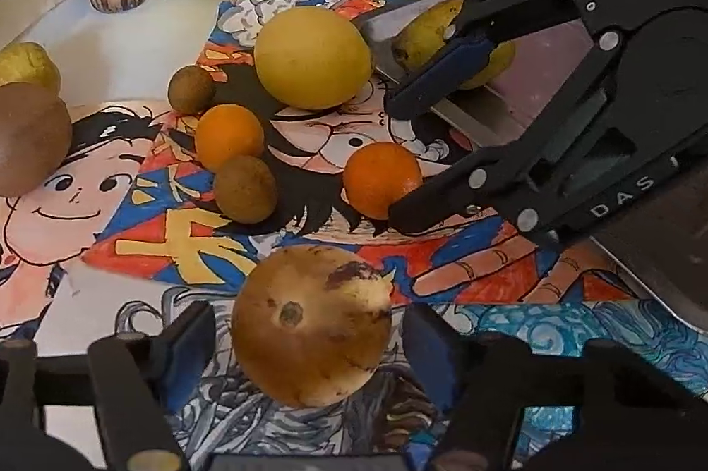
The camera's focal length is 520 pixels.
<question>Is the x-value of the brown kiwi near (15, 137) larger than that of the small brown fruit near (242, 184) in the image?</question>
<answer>no</answer>
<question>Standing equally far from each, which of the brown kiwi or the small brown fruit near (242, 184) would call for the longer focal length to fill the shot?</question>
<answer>the small brown fruit</answer>
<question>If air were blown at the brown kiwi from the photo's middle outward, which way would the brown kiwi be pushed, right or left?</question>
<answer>left</answer>
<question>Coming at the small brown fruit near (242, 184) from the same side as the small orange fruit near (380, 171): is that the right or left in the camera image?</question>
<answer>right</answer>
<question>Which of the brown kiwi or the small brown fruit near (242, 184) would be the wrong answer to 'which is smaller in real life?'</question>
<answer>the brown kiwi</answer>
